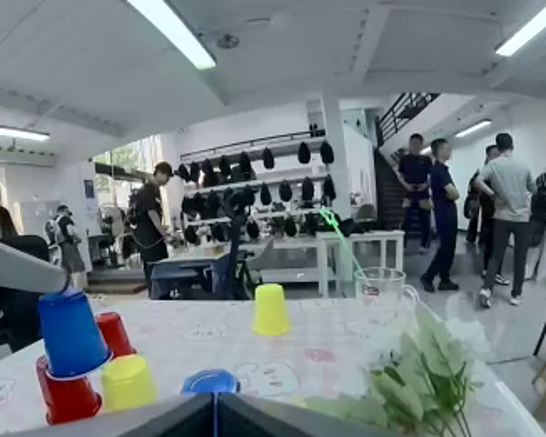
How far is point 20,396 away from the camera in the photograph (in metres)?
0.184

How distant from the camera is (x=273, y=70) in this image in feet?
10.737

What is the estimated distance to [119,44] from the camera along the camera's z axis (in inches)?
79.50

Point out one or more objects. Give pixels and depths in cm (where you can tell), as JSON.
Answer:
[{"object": "clear glass", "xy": [376, 287]}, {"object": "red cup", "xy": [70, 396], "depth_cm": 16.2}]

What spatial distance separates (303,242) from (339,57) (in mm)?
2391

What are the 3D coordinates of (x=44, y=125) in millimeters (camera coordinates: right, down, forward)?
(-3278, -1594, 2820)

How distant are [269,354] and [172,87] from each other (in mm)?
3615

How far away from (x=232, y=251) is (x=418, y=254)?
352.3 centimetres

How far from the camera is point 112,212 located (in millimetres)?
4453

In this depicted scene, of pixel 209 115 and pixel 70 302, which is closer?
pixel 70 302

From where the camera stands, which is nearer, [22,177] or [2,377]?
[2,377]

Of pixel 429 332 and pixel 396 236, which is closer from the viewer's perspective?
pixel 429 332

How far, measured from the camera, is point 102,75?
2.396m

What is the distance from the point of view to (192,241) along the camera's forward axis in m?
3.321

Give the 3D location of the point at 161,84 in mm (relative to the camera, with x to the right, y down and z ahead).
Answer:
(-1337, -1785, 2939)

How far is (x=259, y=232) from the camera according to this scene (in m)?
3.367

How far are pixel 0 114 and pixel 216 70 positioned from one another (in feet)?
9.518

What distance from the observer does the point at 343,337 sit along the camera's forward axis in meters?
0.382
